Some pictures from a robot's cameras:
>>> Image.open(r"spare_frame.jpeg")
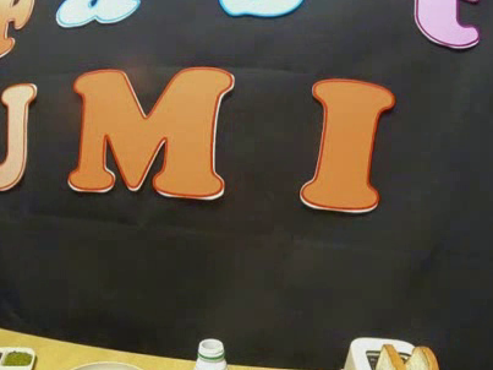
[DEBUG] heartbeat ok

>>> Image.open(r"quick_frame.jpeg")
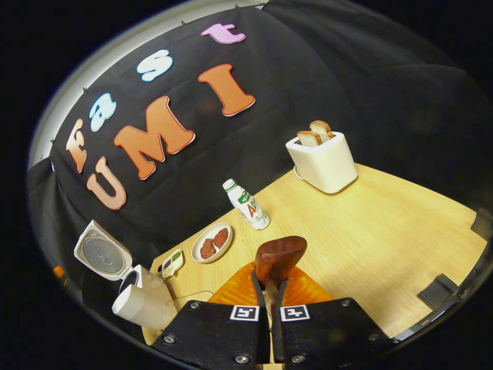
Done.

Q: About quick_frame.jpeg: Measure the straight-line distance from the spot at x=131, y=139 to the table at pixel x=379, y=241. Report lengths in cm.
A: Just about 95.6 cm.
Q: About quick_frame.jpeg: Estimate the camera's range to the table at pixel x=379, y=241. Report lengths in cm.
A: Around 21.7 cm.
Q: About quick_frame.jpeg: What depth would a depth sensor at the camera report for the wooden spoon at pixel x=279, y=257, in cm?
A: 8.3 cm.
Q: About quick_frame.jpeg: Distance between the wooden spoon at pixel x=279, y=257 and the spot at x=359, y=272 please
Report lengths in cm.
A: 24.3 cm or so.
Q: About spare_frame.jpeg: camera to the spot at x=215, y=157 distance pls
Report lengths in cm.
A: About 76.6 cm from the camera.
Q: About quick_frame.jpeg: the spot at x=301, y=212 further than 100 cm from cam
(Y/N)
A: N.
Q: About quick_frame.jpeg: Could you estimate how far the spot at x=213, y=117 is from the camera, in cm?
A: The spot at x=213, y=117 sits about 62.9 cm away.
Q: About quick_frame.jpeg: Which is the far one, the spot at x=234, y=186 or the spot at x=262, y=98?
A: It's the spot at x=262, y=98.
